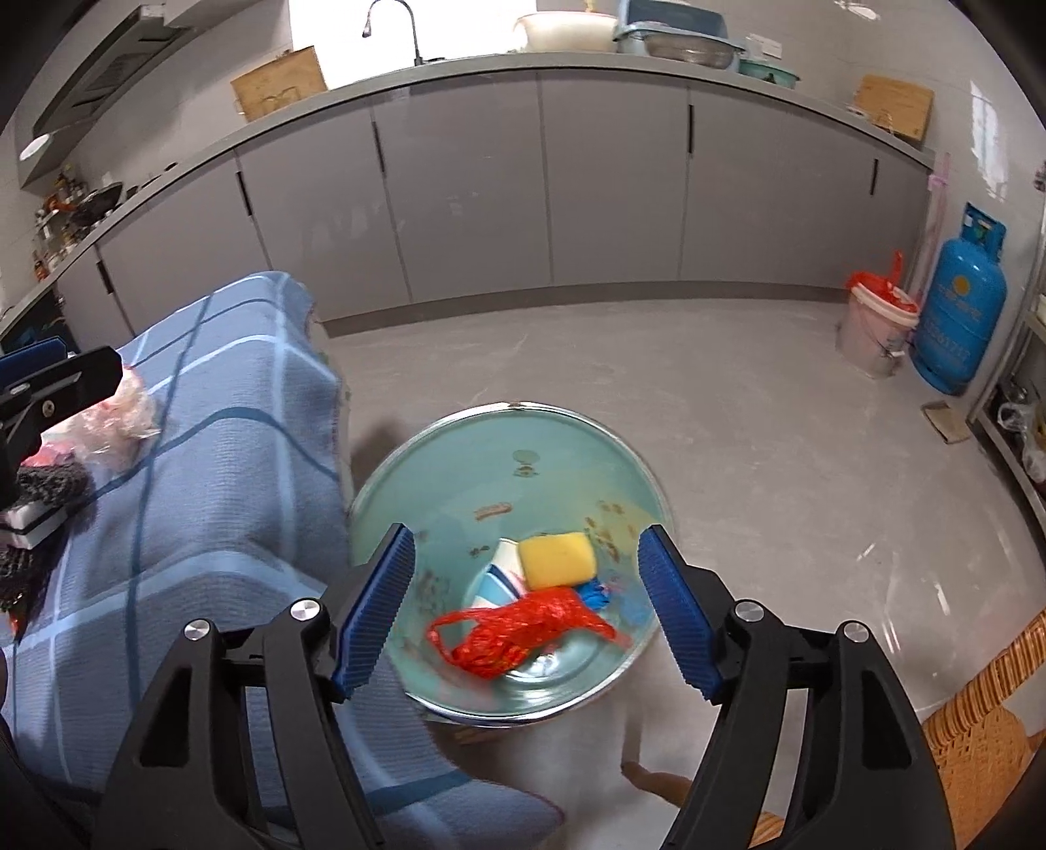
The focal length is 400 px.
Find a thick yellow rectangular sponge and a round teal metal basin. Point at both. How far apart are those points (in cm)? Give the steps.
Thick yellow rectangular sponge: at (554, 559), depth ≈ 37.0 cm
Round teal metal basin: at (517, 470), depth ≈ 34.5 cm
Gap across the image ≈ 9.5 cm
Depth gap = 37.0 − 34.5 = 2.5 cm
Straight-line distance = √(gap across the image² + depth gap²) = √(9.5² + 2.5²) = 9.8 cm
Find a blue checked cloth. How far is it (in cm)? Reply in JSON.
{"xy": [227, 524], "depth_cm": 13.7}
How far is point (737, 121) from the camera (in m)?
0.758
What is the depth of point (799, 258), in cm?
106.1
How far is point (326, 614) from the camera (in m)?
0.069
